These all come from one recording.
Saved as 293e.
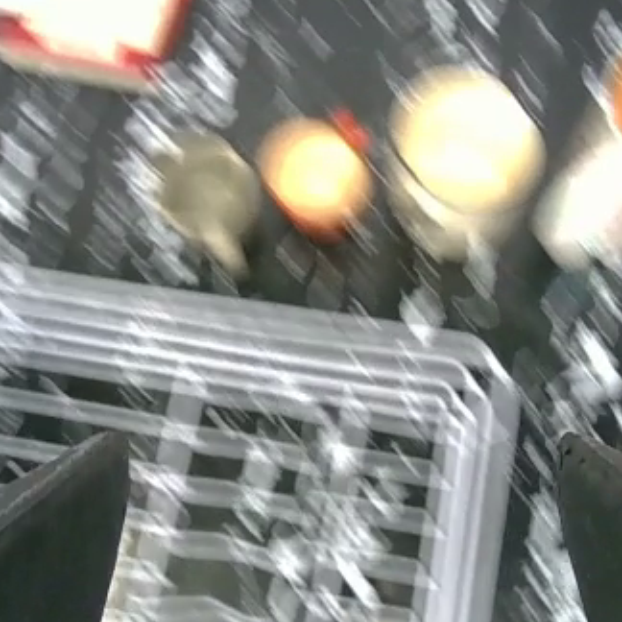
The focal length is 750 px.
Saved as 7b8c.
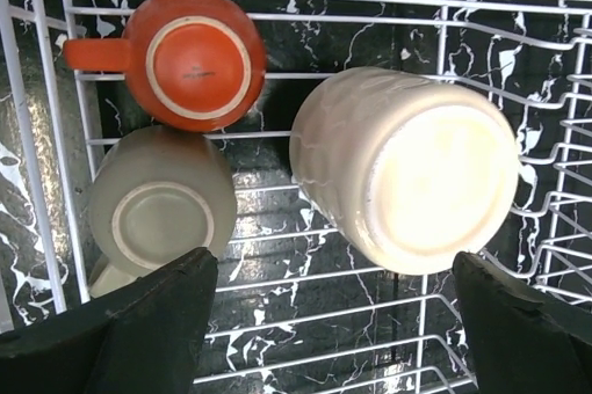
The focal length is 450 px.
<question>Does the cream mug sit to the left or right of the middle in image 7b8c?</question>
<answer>right</answer>
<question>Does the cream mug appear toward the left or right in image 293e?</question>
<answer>right</answer>
